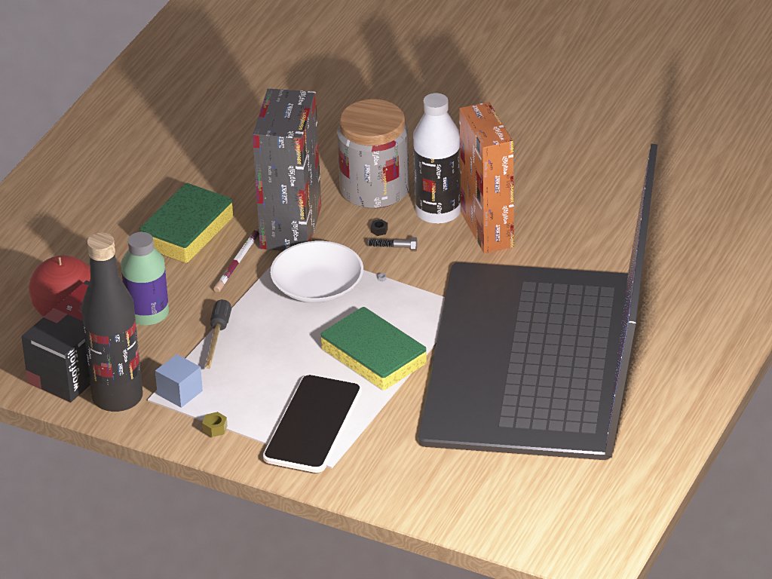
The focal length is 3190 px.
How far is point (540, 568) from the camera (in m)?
3.498
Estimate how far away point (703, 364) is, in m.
3.754
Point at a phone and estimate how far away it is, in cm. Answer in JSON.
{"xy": [312, 424], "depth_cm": 367.6}
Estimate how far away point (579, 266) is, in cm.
390.1
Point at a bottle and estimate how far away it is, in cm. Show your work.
Pixel: (110, 331)
Endpoints: (84, 324), (135, 319)
Size in the image = √((135 - 84)² + (324 - 319)²) = 51 px
True size ≈ 5.8 cm
Distance = focal length · true size / size in the image = 3190 · 5.8 / 51 = 362.8 cm
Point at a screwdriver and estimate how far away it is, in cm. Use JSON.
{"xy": [218, 325], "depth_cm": 380.9}
